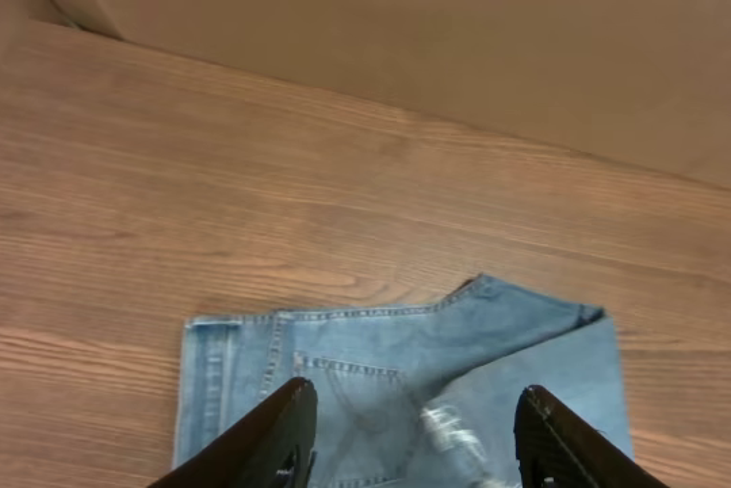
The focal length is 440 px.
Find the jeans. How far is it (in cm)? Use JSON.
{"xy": [420, 370], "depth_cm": 50.7}
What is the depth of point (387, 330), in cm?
51.5
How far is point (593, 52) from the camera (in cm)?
47.5
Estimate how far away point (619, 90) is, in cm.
52.3
